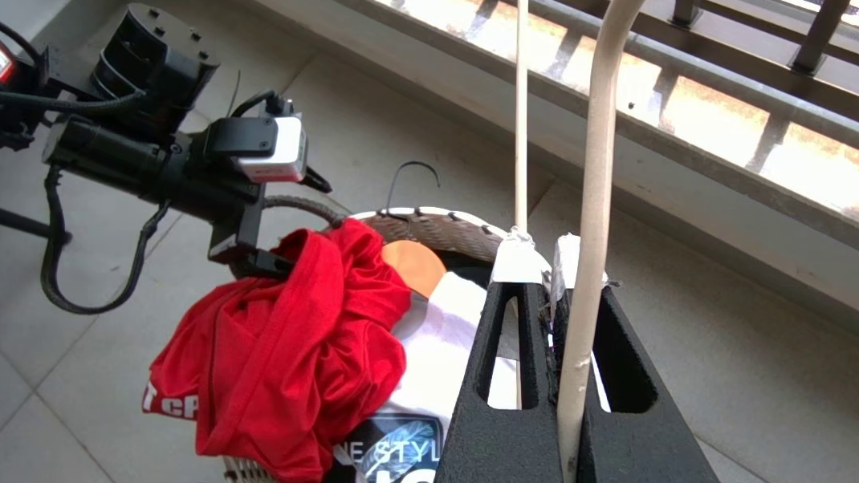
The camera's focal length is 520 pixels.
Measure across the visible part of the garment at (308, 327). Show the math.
Physical span ≈ 22.7 cm
Edges: (206, 454), (380, 239)
Apparent span = √((380 - 206)² + (454 - 239)²) = 277 px
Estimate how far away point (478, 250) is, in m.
0.52
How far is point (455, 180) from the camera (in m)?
0.92
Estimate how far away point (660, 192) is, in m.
0.70
